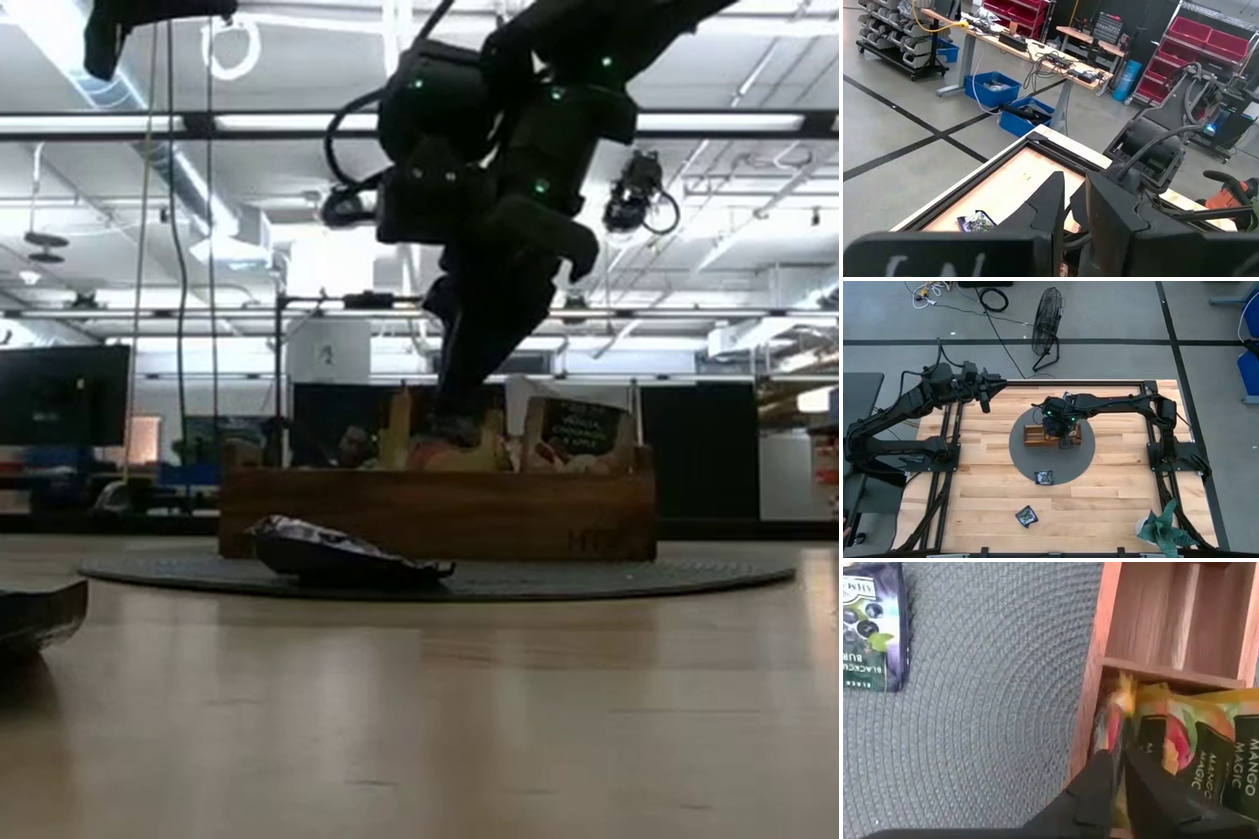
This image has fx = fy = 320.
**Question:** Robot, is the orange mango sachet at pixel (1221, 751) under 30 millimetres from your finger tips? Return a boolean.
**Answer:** false

